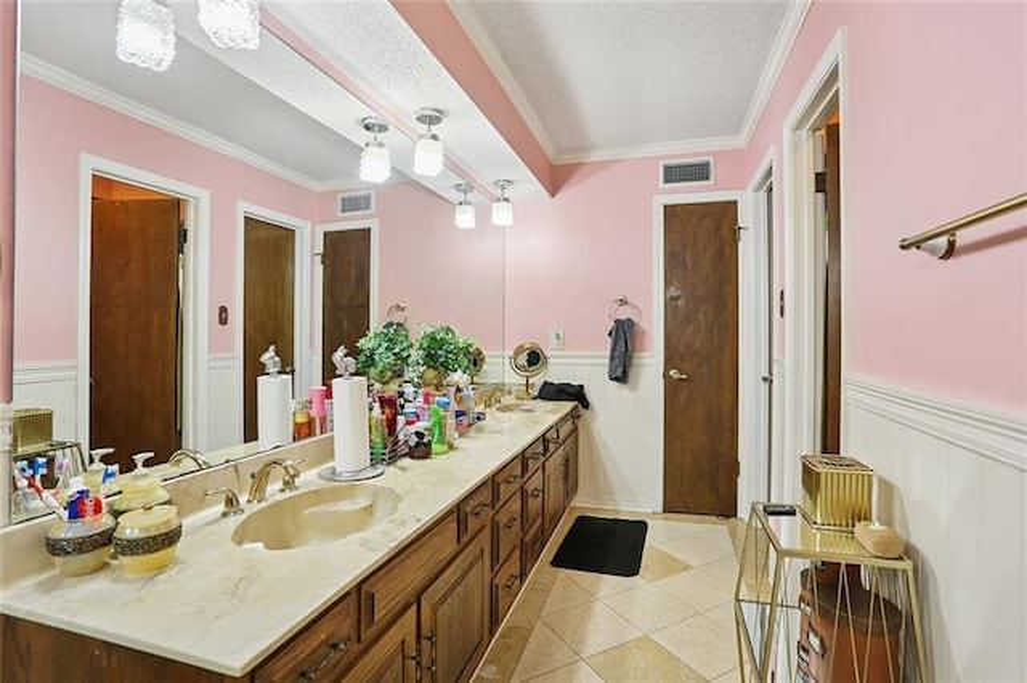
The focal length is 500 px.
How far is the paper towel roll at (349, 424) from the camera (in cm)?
170.1
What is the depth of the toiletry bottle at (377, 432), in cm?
191.5
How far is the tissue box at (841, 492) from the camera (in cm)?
122.2
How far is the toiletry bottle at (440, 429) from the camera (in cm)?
211.4
